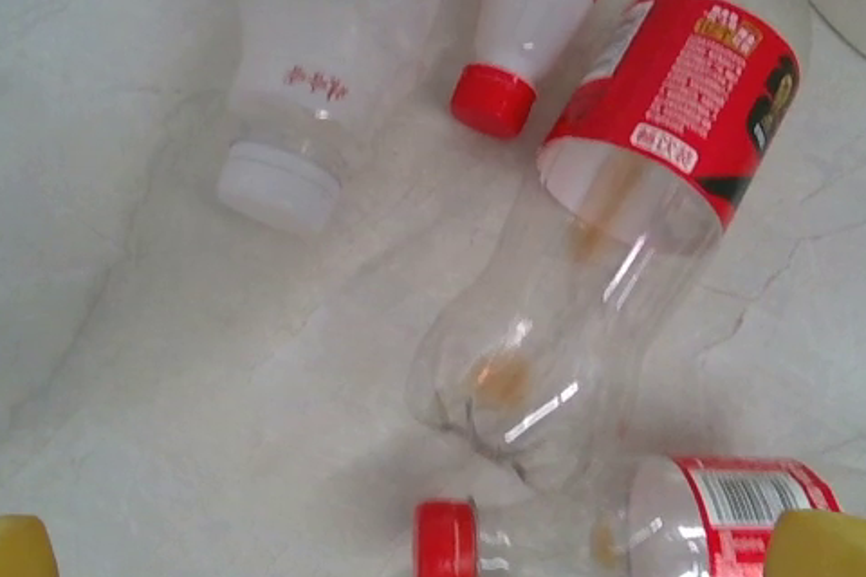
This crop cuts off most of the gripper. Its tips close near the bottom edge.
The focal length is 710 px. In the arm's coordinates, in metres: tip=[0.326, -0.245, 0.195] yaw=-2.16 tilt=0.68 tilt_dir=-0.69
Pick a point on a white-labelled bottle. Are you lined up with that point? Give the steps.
White-labelled bottle: at (338, 6)
Where the gripper would land if lowered vertically: (369, 484)
Error right in the image ≈ -0.012 m
Error up in the image ≈ 0.151 m
Image right, in the arm's axes = (cos(yaw), sin(yaw)) = (cos(-2.16), sin(-2.16)) = (-0.556, -0.831)
Image up, in the arm's axes = (-sin(yaw), cos(yaw)) = (0.831, -0.556)
Move = error right · image right + error up · image up = -0.012 · (-0.556, -0.831) + 0.151 · (0.831, -0.556) = (0.132, -0.074) m
Goal = tip + move = (0.326, -0.245) + (0.132, -0.074) = (0.458, -0.319) m
Distance to move = √(0.132² + (-0.074)²) = 0.151 m
Lined up (within 0.02 m)? 0.151 ≥ 0.02, so no
